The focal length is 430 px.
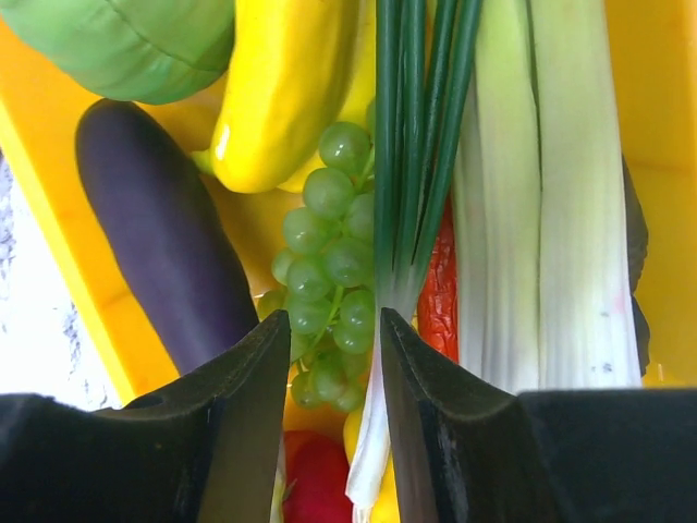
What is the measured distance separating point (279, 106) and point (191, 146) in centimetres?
8.0

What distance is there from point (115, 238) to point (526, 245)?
0.499ft

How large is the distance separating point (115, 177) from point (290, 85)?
0.278ft

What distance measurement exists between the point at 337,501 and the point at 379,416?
61mm

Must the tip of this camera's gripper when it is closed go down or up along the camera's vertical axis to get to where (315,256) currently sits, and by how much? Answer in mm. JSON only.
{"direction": "up", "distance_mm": 22}

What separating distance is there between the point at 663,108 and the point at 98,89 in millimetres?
179

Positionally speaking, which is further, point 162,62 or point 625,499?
point 162,62

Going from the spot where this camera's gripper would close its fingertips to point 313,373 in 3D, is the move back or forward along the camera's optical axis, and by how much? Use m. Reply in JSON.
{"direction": "forward", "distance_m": 0.045}

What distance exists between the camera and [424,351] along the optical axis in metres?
0.10

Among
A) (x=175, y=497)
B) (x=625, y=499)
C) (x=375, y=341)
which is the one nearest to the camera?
(x=625, y=499)

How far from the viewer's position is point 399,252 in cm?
14.1

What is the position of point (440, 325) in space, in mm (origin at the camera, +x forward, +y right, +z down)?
(183, 38, 26)

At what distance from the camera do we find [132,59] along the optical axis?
126 millimetres

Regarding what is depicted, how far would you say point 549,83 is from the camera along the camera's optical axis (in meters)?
0.12

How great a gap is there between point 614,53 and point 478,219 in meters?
0.07

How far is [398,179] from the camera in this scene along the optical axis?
13.4 cm

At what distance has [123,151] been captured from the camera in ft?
0.55

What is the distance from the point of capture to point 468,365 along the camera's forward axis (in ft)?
0.49

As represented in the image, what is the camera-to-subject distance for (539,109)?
120mm

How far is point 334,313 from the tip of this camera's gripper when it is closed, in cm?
2.9

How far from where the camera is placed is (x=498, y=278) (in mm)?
131

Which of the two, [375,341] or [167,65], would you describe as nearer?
[167,65]

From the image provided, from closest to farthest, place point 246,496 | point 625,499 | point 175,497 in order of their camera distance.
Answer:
point 625,499 < point 175,497 < point 246,496

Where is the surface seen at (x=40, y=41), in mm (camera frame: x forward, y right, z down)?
(122, -90, -64)

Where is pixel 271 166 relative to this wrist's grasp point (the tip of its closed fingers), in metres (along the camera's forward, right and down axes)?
(0.001, -0.022, -0.054)

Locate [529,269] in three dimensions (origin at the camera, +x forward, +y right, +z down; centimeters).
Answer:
(12.5, 5.2, 0.2)
